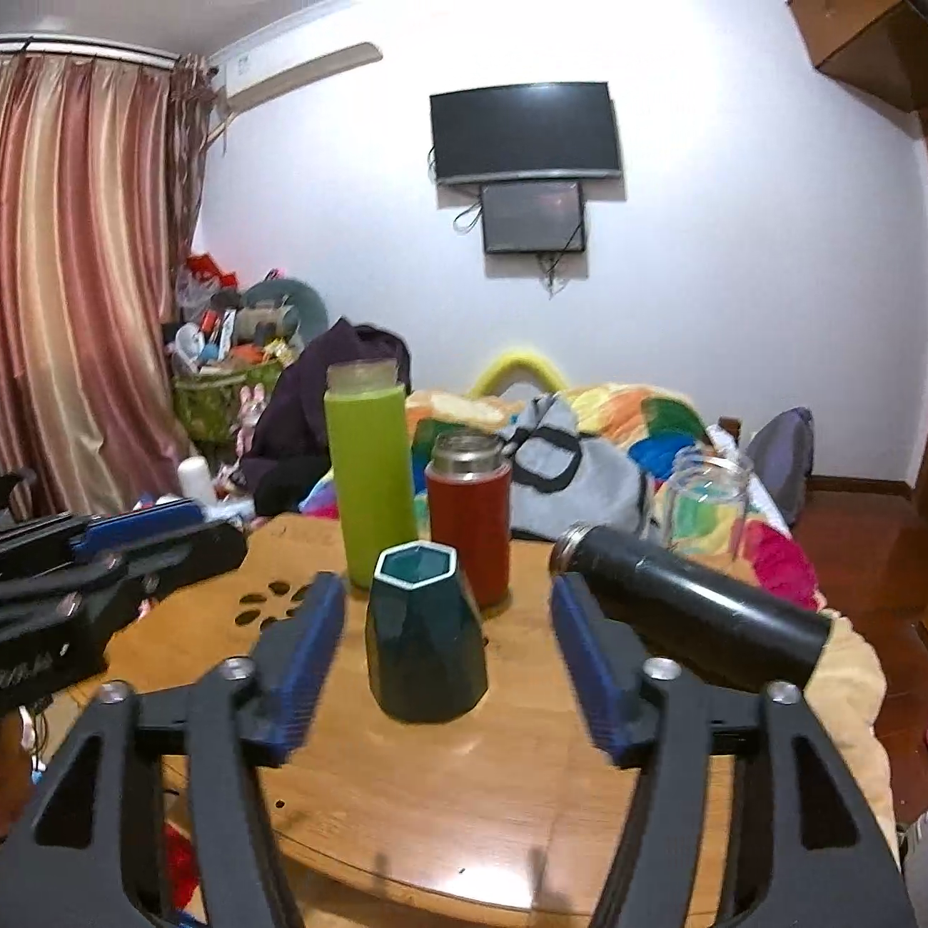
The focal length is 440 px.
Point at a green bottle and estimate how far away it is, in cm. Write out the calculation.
Location: (367, 440)
Edges: (334, 477), (411, 470)
Apparent size = sqrt((411 - 334)^2 + (477 - 470)^2) = 77 px
Real size: about 6.0 cm
Distance from the camera = focal length * real size / apparent size = 440 * 6.0 / 77 = 34.3 cm
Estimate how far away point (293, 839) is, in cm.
15.1
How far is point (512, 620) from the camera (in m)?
0.316
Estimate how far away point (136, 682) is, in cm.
24.2
